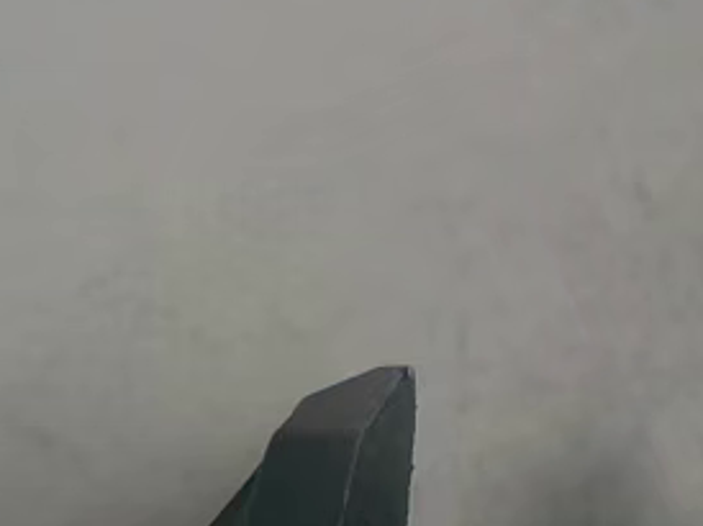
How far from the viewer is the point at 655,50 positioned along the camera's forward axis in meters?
0.190

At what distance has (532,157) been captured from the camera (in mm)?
166

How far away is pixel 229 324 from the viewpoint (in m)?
0.140

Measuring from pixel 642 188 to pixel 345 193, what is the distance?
4.8 centimetres

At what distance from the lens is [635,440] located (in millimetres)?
125

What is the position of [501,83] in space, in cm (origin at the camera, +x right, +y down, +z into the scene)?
(2.7, -3.2, 18.0)

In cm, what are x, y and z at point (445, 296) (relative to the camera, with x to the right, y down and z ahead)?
(1.3, 0.5, 14.4)

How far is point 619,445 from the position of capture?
4.90 inches

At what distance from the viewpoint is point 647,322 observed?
0.461 ft

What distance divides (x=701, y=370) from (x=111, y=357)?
7.8 cm

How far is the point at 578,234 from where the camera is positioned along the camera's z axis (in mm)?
154

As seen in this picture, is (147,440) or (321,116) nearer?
(147,440)

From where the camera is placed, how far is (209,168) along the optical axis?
163mm

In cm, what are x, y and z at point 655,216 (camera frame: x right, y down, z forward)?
(4.8, -0.7, 15.7)

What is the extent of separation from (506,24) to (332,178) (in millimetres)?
55

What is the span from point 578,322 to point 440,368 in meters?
0.022

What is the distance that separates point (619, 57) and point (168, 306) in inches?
3.83

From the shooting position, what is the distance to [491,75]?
7.14 inches

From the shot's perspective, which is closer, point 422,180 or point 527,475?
point 527,475

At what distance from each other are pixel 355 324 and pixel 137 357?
2.9 centimetres
